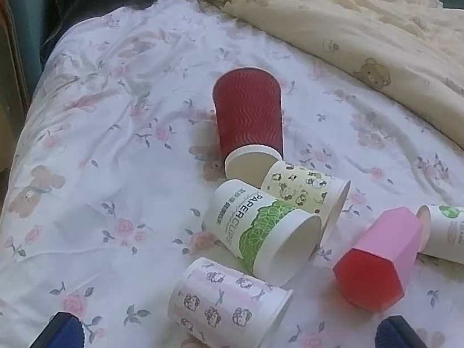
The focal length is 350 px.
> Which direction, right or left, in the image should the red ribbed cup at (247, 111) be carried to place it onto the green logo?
Right
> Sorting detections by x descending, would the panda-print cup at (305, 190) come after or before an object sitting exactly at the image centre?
Before
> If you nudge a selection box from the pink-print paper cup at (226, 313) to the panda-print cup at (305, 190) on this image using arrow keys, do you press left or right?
Right
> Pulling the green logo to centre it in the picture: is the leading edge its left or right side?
Left
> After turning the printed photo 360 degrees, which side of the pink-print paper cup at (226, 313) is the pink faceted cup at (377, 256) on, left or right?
Right
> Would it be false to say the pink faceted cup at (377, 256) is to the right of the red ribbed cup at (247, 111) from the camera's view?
No
